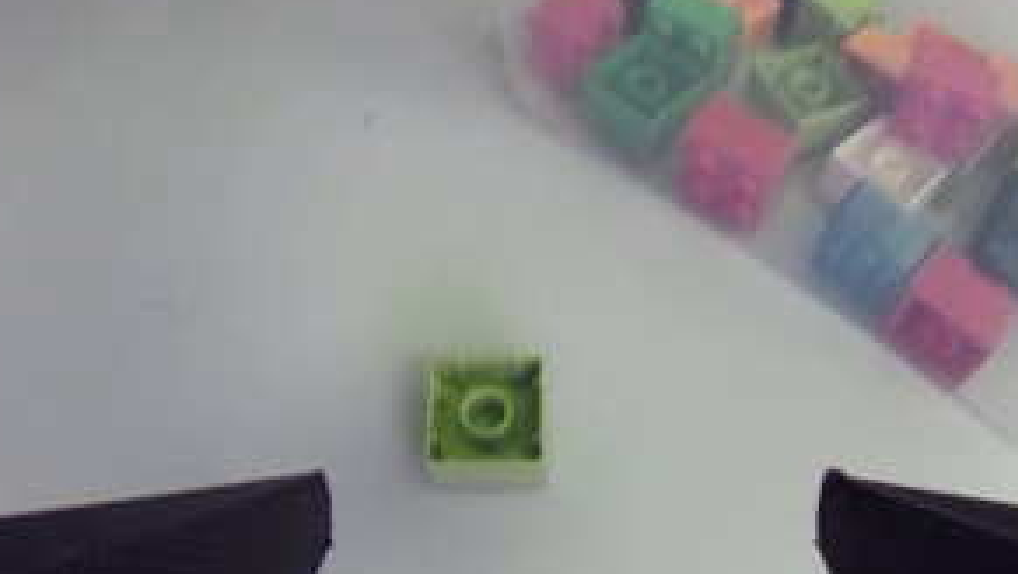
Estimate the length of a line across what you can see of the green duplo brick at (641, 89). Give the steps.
True span ≈ 3.1 cm
Edge pixels: (606, 60), (685, 125)
Span in the image = sqrt((685 - 606)^2 + (125 - 60)^2) = 102 px
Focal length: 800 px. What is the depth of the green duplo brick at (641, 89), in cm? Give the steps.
Distance from the camera = focal length * true span / span in the image = 800 * 3.1 / 102 = 24.3 cm
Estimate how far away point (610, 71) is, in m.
0.237
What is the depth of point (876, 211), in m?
0.204
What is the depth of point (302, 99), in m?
0.296
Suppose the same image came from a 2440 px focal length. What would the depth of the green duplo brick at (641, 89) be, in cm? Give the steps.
Distance from the camera = focal length * true span / span in the image = 2440 * 3.1 / 102 = 74.2 cm
